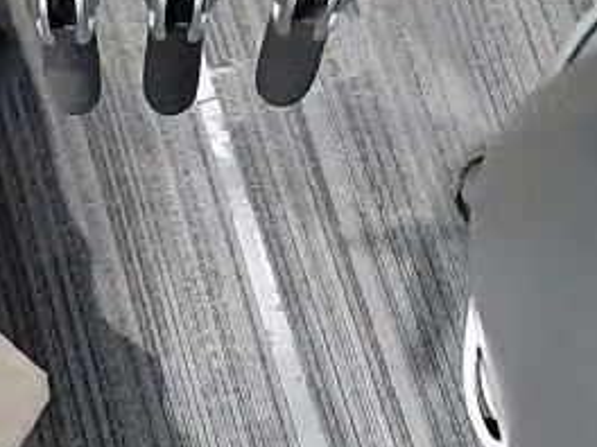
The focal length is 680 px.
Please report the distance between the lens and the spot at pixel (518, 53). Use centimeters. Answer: 63.4 cm
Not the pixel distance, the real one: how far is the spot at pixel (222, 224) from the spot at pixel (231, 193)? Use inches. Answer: 1.2 in
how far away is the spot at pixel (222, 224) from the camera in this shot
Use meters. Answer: 0.612 m
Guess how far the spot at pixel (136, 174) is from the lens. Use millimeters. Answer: 614 mm
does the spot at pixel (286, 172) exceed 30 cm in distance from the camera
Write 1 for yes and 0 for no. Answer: 1
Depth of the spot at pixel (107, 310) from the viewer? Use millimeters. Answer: 595 mm
